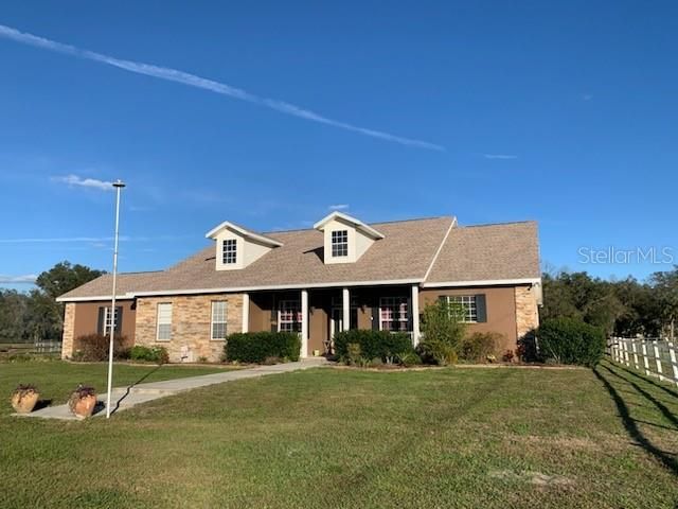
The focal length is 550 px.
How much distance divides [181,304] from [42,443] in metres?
16.7

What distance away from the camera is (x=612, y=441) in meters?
7.25

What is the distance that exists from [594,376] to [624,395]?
148 inches

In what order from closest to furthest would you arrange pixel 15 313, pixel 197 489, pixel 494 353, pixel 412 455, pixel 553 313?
pixel 197 489 < pixel 412 455 < pixel 494 353 < pixel 553 313 < pixel 15 313

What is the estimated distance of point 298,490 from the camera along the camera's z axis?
18.0 ft

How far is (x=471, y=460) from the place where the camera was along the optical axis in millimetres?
6402

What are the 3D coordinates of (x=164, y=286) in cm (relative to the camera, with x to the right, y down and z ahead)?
(-778, 144, 2470)

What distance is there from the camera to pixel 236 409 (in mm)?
10102

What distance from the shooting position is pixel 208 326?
2347cm

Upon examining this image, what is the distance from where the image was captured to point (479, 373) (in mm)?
15891

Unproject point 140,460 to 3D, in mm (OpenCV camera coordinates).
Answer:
(-2409, 2499, 6711)

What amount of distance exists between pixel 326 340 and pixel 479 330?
20.7ft

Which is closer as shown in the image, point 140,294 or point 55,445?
point 55,445

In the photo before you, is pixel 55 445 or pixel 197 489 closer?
pixel 197 489

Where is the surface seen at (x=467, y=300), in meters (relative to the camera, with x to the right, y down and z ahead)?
(4.77, 1.71, 20.50)

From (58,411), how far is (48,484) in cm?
504

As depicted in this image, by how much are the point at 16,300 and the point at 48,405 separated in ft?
252

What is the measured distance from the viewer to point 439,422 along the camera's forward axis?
28.3 feet

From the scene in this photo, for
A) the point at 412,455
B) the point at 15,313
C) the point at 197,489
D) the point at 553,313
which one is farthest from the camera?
the point at 15,313

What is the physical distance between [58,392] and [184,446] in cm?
732

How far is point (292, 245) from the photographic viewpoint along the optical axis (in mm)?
26891

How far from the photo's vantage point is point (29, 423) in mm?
9234
